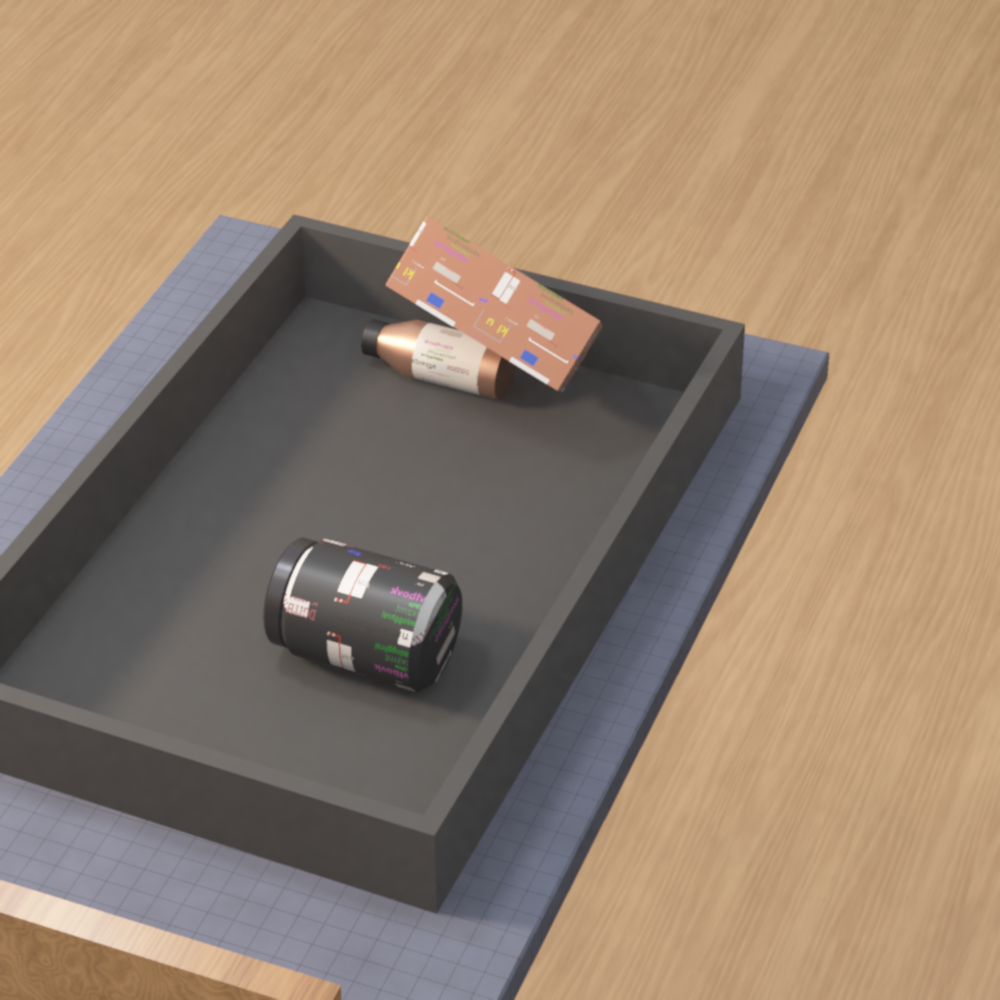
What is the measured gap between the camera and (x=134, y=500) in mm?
2163

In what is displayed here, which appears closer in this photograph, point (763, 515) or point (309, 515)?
point (309, 515)

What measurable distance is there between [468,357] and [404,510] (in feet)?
0.508

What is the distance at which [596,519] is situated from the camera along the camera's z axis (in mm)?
2148

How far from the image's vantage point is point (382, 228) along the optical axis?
405.7cm

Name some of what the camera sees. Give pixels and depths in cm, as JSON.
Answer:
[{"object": "jar", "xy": [363, 612], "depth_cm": 195.8}, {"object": "box", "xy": [494, 304], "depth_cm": 214.0}]

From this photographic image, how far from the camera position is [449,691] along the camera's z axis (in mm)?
2004

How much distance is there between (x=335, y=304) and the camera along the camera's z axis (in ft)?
7.760

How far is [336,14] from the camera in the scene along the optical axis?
452.5cm

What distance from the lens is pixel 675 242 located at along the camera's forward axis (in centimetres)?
402.5

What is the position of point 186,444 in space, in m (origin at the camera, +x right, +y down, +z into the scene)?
(-0.249, -0.044, 2.222)

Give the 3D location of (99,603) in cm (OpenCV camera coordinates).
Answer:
(-29.8, 7.7, 207.8)

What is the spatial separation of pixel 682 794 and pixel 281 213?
129.0cm

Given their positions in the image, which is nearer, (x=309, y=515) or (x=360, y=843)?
(x=360, y=843)

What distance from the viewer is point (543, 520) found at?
7.046ft

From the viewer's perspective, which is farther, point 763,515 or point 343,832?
point 763,515

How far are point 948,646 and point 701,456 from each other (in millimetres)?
1253

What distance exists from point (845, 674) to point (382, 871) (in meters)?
1.571
